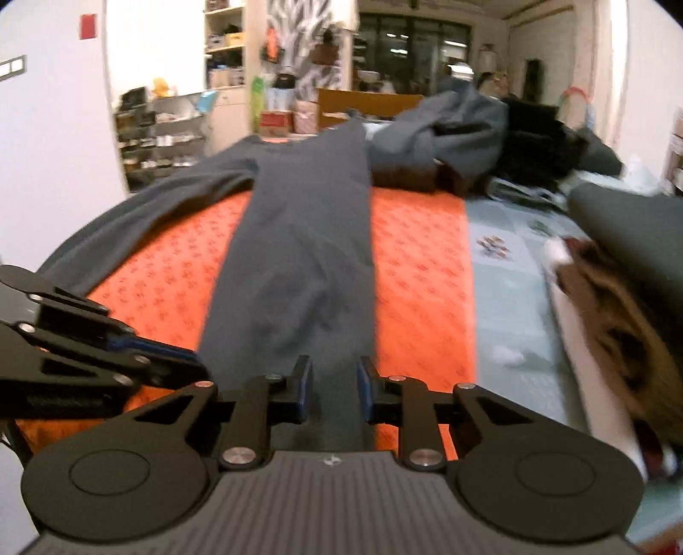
Estimate the distance from the camera to the spot at (250,224).
36.7 centimeters
what is distance between the spot at (453,506) and the spot at (157,43)
341.2 centimeters
What is the range offset of the spot at (430,145) behind the spot at (415,399)?
36.5 centimeters
For the spot at (453,506) and the spot at (157,43), whose distance to the camera is larger?
The spot at (157,43)
What's the extra depth of the spot at (590,258) beyond the spot at (100,328)?
4.9 centimeters
How far is the spot at (430,145) from the spot at (415,399)?
46.4 centimeters
